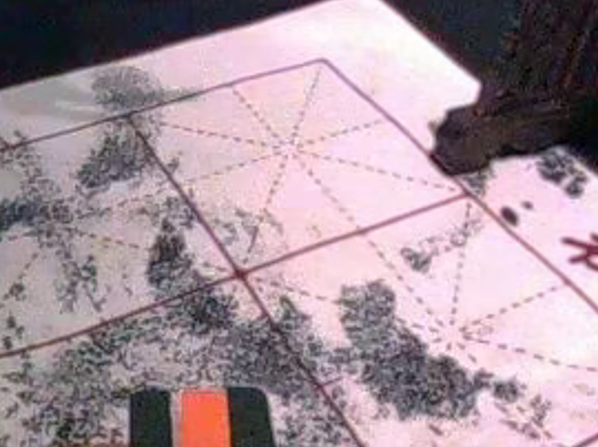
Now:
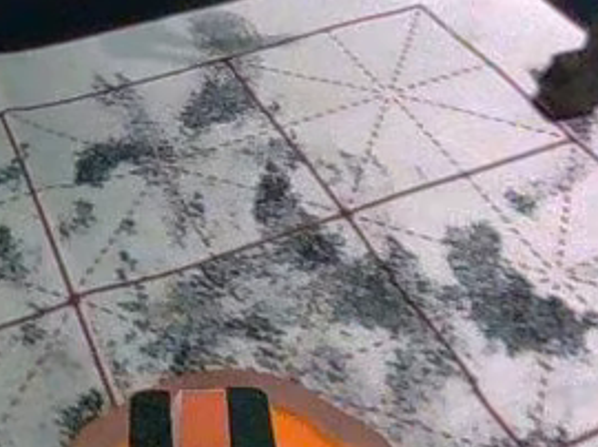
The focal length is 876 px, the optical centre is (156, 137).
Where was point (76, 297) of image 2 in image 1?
out of view
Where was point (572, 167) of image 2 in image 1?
[467, 222]
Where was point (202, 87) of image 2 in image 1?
[101, 144]
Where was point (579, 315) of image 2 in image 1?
[470, 375]
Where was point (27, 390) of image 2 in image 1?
out of view
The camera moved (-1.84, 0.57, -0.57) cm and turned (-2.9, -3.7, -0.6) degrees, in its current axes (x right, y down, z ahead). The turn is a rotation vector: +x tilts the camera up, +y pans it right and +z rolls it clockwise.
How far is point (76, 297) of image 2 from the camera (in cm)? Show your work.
Match in image 1: out of view, so can't triangulate
Depth by eye ≈ 28.0 cm
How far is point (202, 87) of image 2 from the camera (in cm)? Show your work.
Match in image 1: (101, 144)
Lens distortion: small
Corrected for the turn = (101, 144) rotated by (2.9, 3.7, 0.6) degrees = (158, 99)
Disparity in x = 158 - 202 = -44 px
Pixels from centre = 158 - 156 = 2 px
Depth = (focal length · move right - pixels from centre · move ahead) / disparity = (876 · (-1.84) - 2 · (-0.57)) / (-44) = (-1611.84 - (-1.14)) / (-44) = -1610.7 / (-44) = 36.6 cm
